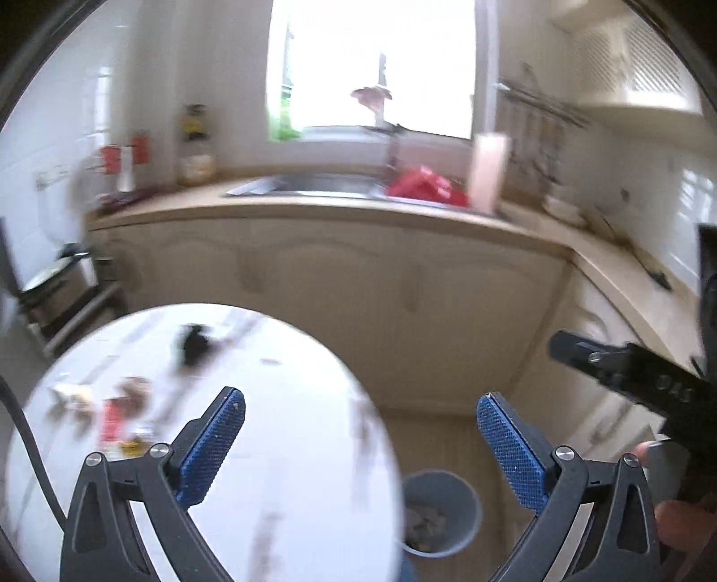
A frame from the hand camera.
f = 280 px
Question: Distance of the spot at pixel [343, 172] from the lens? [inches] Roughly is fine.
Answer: around 45 inches

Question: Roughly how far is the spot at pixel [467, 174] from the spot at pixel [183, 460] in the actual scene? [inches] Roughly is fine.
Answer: around 52 inches

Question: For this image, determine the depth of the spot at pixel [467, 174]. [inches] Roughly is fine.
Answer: around 43 inches

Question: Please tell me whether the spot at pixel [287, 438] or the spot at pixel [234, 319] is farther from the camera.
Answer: the spot at pixel [234, 319]

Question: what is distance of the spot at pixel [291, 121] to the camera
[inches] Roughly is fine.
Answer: around 41 inches

